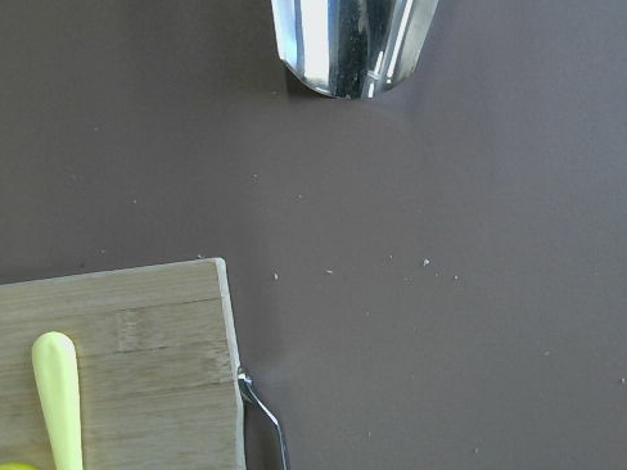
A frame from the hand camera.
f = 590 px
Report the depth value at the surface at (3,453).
31.9 cm.
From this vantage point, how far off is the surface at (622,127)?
30.9 cm.
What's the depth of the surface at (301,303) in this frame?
32.3 cm.
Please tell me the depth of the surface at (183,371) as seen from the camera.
31.2 cm.
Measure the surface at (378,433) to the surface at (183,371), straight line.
11.1 cm.
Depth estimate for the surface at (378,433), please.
32.4 cm.
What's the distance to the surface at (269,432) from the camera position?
32.5 cm.
